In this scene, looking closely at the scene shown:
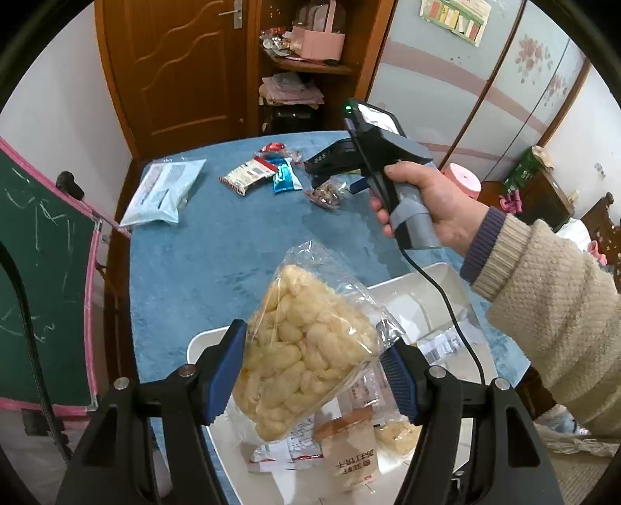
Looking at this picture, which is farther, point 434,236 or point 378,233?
point 378,233

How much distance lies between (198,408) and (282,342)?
0.170 ft

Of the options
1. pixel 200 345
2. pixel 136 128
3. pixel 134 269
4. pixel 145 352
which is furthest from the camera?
pixel 136 128

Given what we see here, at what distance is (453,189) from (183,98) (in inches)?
60.95

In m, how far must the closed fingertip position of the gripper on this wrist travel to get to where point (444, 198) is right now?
0.17

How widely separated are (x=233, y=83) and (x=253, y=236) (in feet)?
4.36

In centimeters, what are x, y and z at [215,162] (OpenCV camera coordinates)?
(-17.9, -19.6, 41.0)

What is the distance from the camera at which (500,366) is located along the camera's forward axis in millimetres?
289

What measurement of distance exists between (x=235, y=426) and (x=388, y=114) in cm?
44.7

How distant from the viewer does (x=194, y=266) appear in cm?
31.2

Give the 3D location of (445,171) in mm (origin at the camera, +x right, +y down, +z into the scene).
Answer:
(841, -564, 1209)

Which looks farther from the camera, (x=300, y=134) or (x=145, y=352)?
(x=300, y=134)

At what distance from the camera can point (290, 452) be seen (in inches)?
7.38

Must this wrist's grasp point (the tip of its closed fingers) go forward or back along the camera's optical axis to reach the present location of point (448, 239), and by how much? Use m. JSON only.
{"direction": "forward", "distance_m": 0.077}

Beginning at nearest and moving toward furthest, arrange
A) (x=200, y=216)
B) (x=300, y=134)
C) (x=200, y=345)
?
(x=200, y=345) < (x=200, y=216) < (x=300, y=134)

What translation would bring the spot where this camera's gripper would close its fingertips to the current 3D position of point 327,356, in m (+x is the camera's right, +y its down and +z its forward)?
(0.008, 0.003, -0.036)

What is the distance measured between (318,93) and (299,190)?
3.135 feet

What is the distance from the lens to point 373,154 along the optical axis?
0.711 feet

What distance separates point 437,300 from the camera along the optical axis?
296 millimetres

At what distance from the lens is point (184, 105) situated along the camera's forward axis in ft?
3.56

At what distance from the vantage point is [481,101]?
84.7 cm

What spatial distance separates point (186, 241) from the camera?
0.33 m

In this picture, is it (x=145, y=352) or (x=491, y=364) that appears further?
(x=145, y=352)

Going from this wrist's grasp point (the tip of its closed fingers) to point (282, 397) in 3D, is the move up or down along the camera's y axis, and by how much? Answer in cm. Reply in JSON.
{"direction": "down", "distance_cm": 2.8}

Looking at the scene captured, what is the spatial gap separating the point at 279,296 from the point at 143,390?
0.249ft

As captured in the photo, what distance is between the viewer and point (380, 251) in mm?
363

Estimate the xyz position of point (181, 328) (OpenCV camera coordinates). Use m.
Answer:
(-0.165, 0.084, 0.270)
